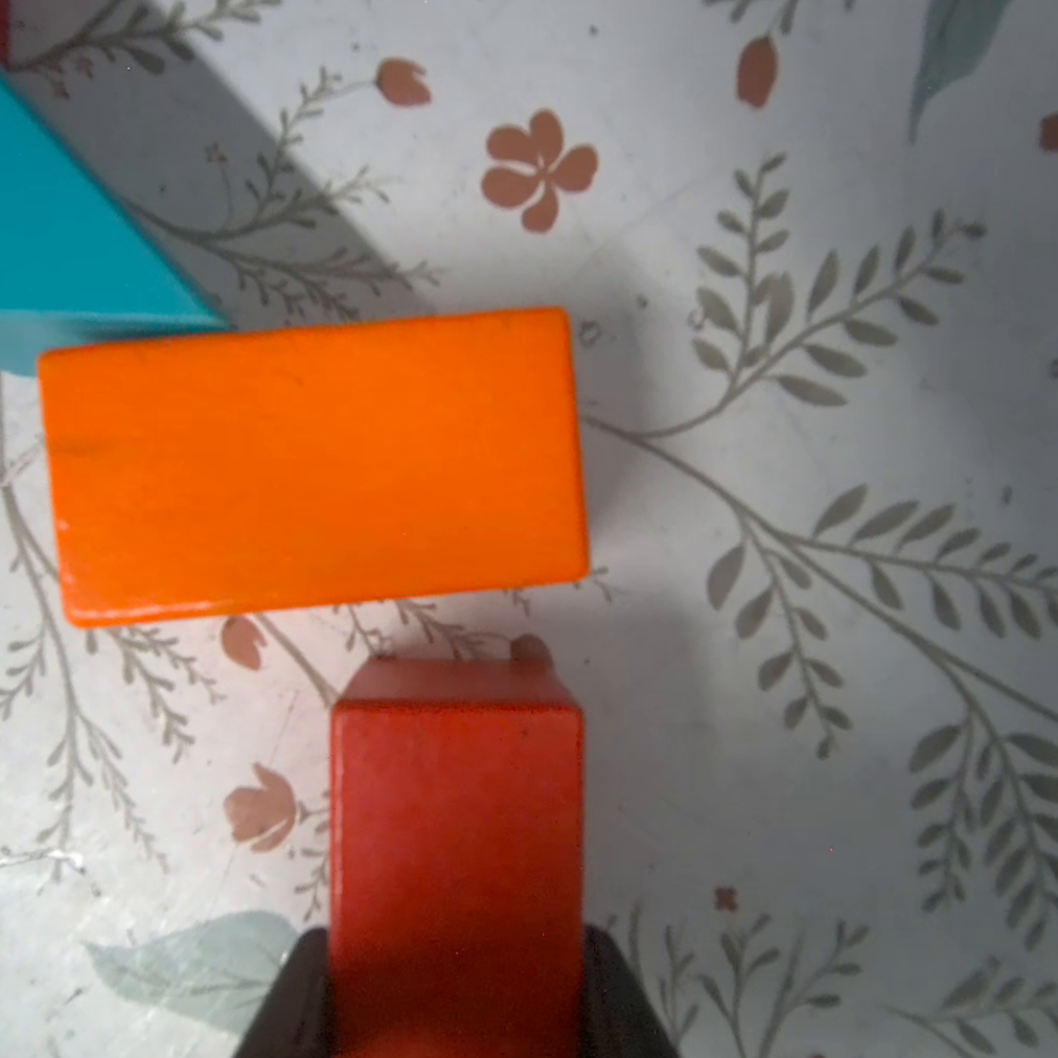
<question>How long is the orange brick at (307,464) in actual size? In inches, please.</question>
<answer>2.3 inches</answer>
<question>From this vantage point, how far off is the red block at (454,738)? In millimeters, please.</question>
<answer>78 millimeters</answer>
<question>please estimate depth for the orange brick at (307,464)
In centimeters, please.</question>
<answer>8.0 centimeters</answer>
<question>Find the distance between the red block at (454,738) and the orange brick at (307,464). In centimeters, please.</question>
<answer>3.3 centimeters</answer>
